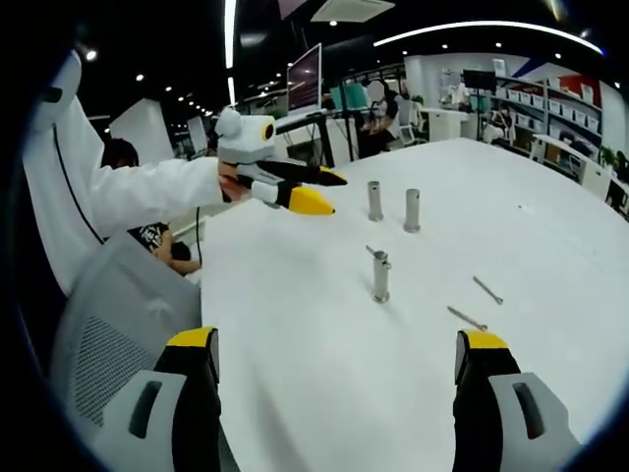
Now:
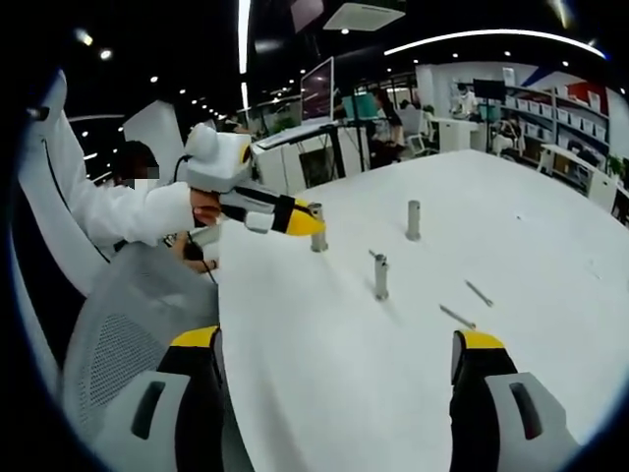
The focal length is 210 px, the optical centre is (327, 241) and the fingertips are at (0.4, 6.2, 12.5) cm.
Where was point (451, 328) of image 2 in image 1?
[455, 328]
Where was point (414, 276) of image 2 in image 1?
[416, 273]
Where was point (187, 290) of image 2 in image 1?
[166, 295]
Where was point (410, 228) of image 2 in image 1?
[408, 219]
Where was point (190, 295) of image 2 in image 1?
[168, 300]
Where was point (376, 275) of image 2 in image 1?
[376, 275]
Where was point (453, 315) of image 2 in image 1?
[462, 316]
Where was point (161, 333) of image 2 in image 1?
[140, 344]
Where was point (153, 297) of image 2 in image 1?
[133, 302]
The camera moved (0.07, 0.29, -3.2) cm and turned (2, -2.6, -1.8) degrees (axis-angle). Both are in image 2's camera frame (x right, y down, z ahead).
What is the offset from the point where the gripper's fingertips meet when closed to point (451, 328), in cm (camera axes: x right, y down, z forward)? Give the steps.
In image 1: (455, 328)
Lens distortion: too large to triangulate
Depth: about 18.9 cm
Right of the camera: about 13.7 cm
Down from the camera: about 9.7 cm
From the fingertips = (right, down, depth) - fingertips = (13.7, 9.7, 18.9) - (0.4, 6.2, 12.5) = (13.3, 3.5, 6.4) cm
Is that point where the fingertips would close? no
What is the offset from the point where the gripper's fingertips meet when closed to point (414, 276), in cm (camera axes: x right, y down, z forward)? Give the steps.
In image 1: (416, 273)
Lens distortion: small
Without the rotation = (416, 273) rotated by (-2, 2.6, 1.8) degrees = (427, 284)
Disparity in x = 427 - 414 = 13 px
Pixels from centre = 427 - 327 = 100 px
Depth = (focal length * move right - pixels from centre * move ahead) / disparity = (210 * 0.07 - 100 * (-3.2)) / 13 = (14.7 - (-320)) / 13 = 334.7 / 13 = 25.7 cm
Right of the camera: about 11.4 cm
Down from the camera: about 4.7 cm
From the fingertips = (right, down, depth) - fingertips = (11.4, 4.7, 25.7) - (0.4, 6.2, 12.5) = (11.0, -1.5, 13.2) cm
Is that point where the fingertips would close? no
